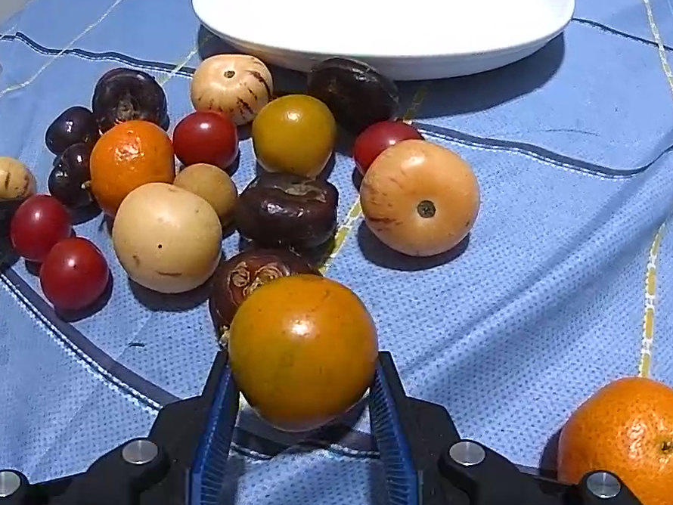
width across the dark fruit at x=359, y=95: 3.6 cm
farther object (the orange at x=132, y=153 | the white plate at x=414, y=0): The white plate
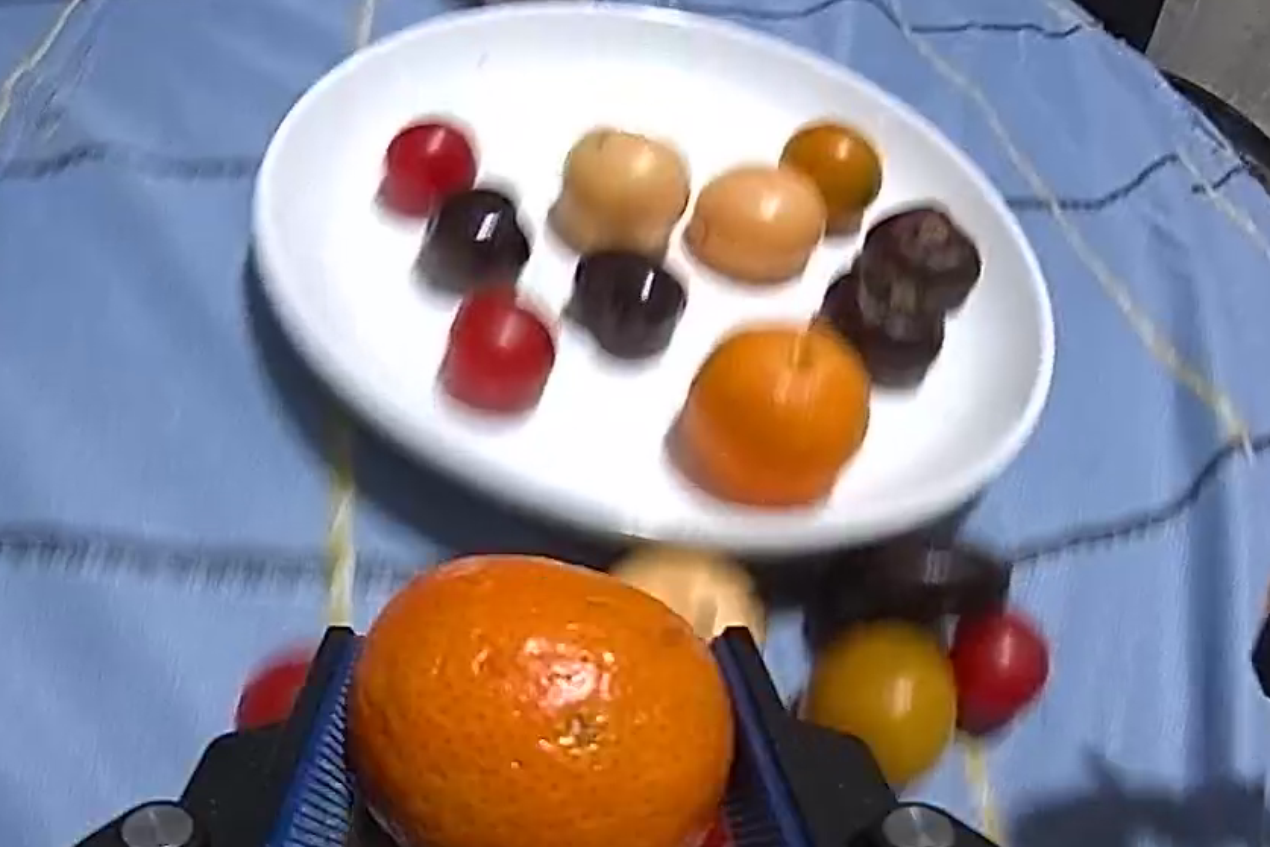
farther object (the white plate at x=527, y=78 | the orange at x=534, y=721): The white plate
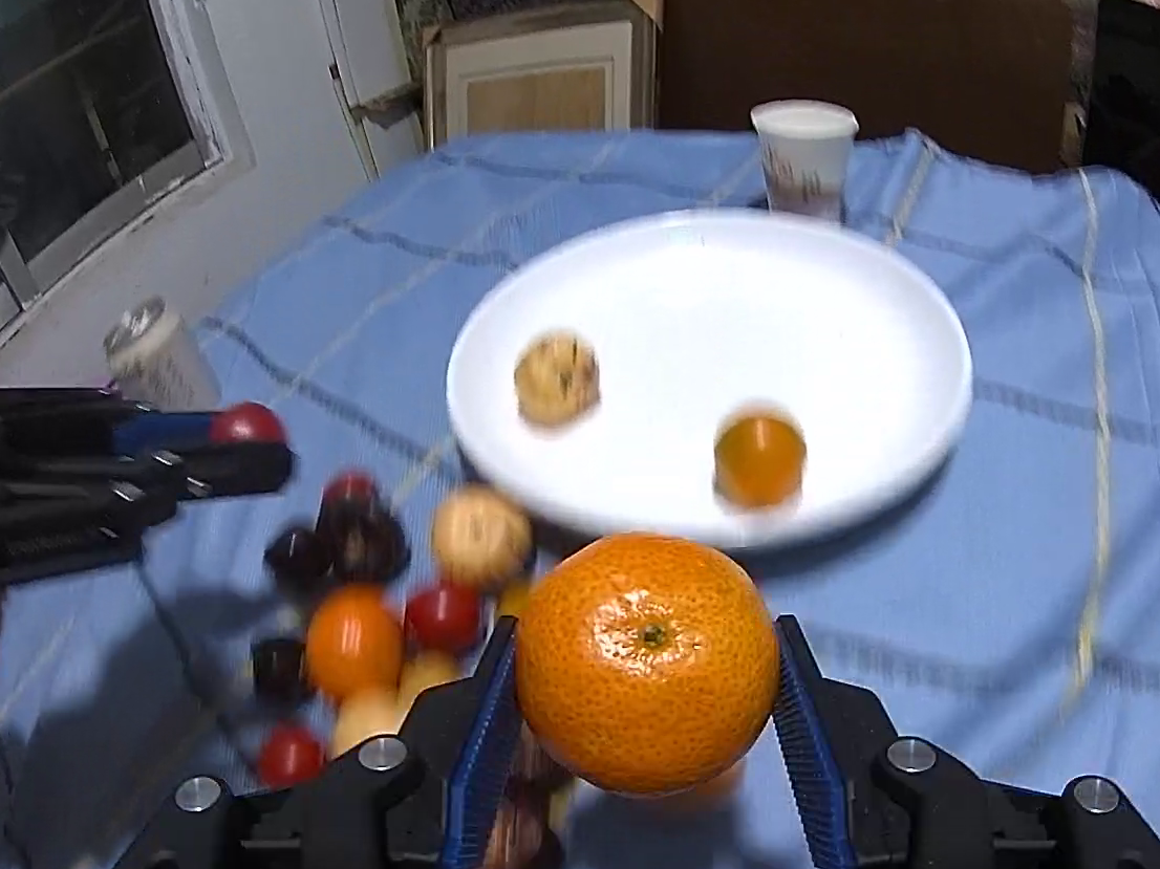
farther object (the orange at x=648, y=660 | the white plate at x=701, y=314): The white plate
